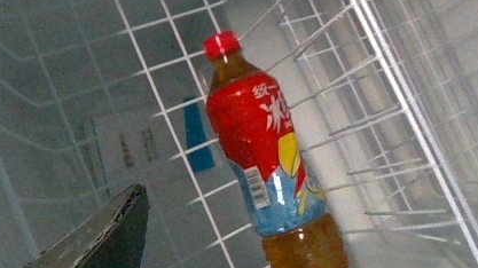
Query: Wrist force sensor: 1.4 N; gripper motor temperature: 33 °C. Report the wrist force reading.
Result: The wrist force sensor reads 1.4 N.
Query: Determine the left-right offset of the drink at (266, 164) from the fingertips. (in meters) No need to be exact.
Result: 0.03 left
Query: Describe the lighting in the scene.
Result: Dim and uneven, brighter on the right.
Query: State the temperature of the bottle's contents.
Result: Can't tell from the photo.
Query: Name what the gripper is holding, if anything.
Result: Nothing.
